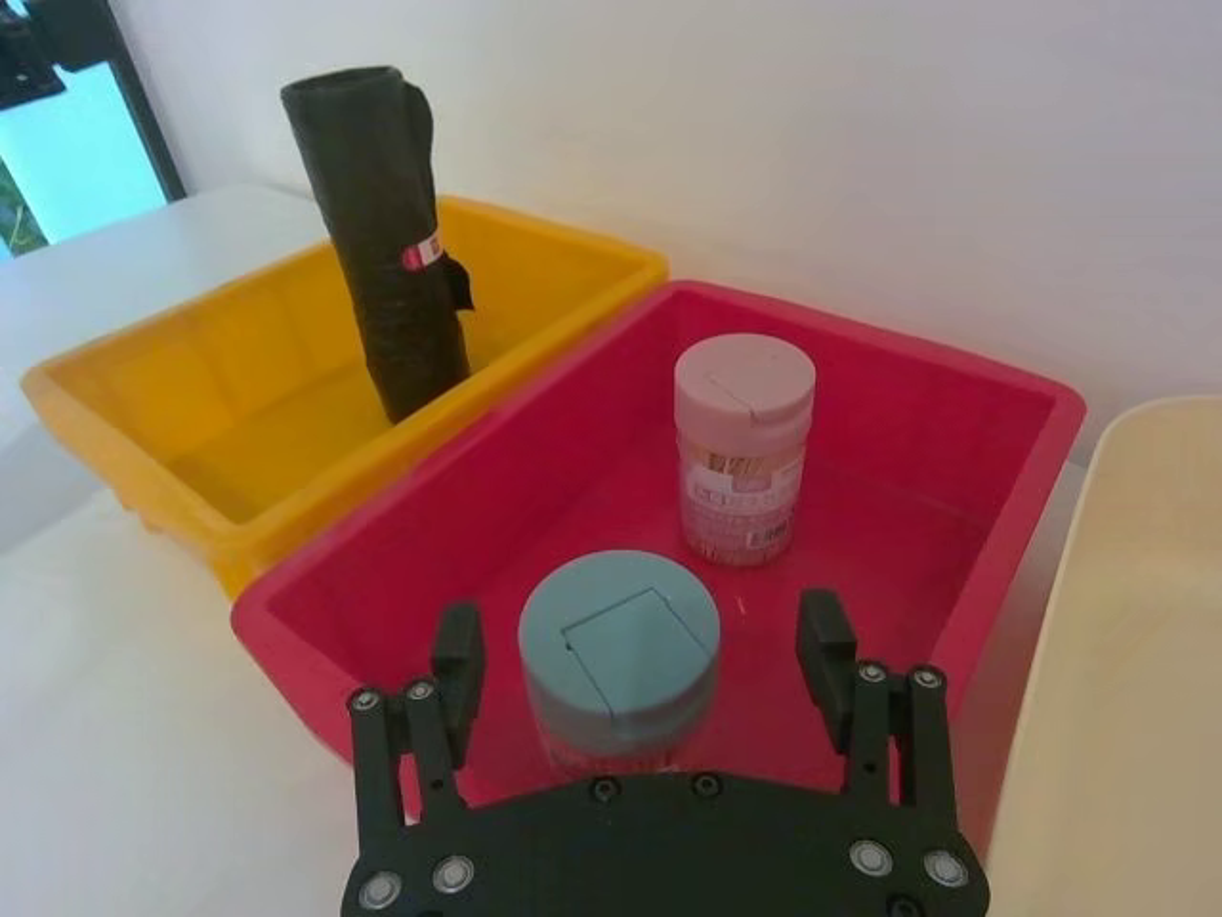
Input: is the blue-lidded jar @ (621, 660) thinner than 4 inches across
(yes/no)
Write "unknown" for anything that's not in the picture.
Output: Yes.
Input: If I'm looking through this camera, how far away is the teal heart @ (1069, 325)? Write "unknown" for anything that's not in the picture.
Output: unknown
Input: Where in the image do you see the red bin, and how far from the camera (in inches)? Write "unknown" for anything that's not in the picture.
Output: (993, 554), 8.3 inches
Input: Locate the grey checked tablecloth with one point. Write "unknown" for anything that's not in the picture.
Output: unknown
